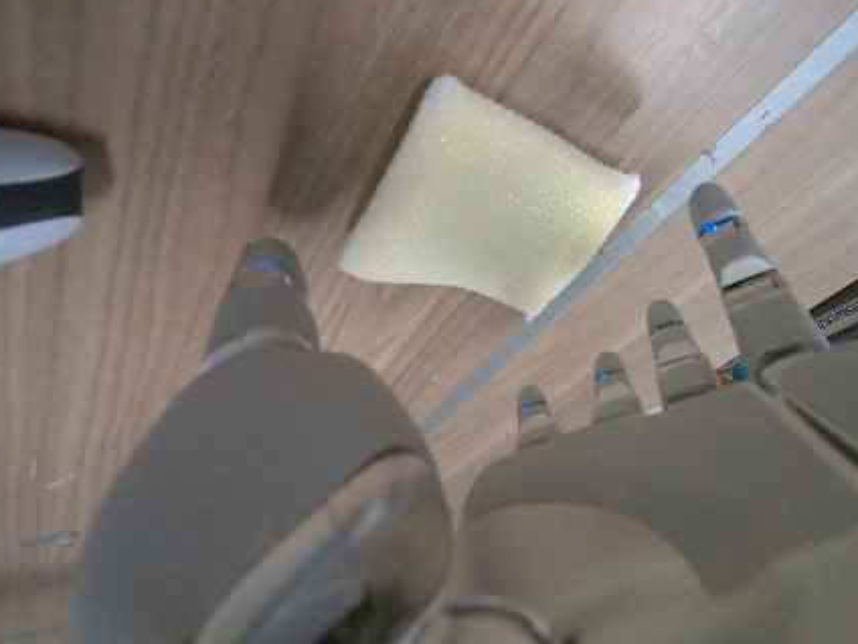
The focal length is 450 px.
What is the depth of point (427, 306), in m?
0.232
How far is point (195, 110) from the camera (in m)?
0.129
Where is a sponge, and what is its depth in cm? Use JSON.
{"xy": [496, 207], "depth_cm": 16.1}
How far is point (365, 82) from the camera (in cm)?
13.7
